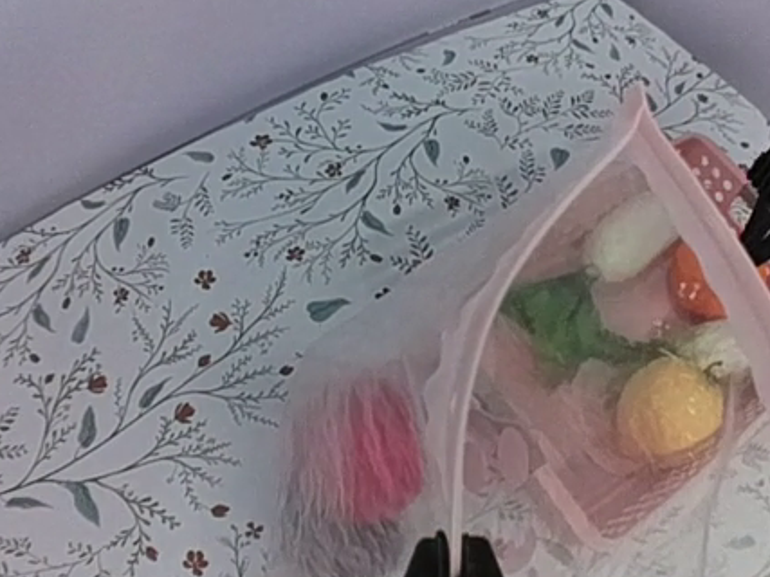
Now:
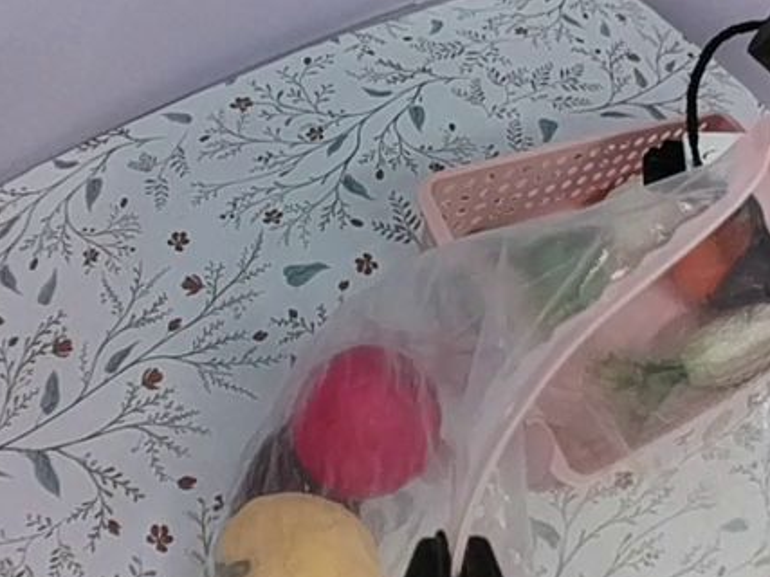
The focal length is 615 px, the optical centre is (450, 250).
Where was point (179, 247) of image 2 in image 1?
[206, 285]
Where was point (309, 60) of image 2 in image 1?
[325, 95]
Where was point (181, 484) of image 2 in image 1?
[214, 512]
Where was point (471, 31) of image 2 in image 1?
[483, 61]
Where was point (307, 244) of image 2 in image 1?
[329, 280]
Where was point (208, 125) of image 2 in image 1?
[229, 163]
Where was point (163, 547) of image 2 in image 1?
[198, 571]
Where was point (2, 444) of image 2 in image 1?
[42, 476]
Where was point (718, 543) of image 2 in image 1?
[726, 559]
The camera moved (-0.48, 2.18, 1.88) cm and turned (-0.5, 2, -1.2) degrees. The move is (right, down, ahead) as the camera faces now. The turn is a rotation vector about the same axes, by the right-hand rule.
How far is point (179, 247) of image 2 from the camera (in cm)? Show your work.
Match in image 1: (206, 285)
Lens distortion: too large to triangulate
Depth by eye ~ 42.4 cm
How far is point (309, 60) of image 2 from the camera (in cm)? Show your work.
Match in image 1: (325, 95)
Lens distortion: too large to triangulate
Depth by eye ~ 54.9 cm
